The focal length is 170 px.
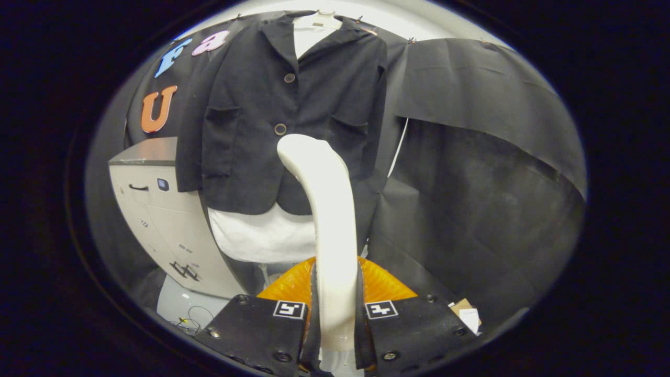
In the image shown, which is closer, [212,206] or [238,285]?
[212,206]

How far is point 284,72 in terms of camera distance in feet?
0.77

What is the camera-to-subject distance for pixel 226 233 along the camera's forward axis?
12.67 inches

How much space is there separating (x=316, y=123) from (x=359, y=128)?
0.334ft

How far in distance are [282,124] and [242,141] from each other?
3.39 inches

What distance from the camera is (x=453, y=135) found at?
58.7 centimetres

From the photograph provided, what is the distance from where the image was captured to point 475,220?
0.54 meters

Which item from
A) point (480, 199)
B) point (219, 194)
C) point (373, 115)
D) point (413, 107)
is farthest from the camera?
point (413, 107)

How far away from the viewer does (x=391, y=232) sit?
1.03 m

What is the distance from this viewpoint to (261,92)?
0.24 metres

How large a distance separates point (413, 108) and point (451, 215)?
0.63 m

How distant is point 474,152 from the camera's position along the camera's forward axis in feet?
1.66

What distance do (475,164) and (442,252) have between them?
0.52 metres

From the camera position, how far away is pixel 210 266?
454mm

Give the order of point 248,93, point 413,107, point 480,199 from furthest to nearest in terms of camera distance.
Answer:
point 413,107
point 480,199
point 248,93

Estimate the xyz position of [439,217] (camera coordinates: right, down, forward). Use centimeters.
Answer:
(49.7, 14.8, 72.1)

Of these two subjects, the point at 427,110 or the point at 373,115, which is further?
the point at 427,110

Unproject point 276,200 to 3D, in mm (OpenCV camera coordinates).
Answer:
(-134, 24, 341)

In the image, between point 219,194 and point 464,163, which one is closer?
point 219,194

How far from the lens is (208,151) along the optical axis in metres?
0.24

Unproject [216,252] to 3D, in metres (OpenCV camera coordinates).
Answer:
(-0.431, 0.248, 0.433)

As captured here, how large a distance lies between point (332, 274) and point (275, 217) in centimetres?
29.7

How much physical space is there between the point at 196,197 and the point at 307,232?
0.31 metres
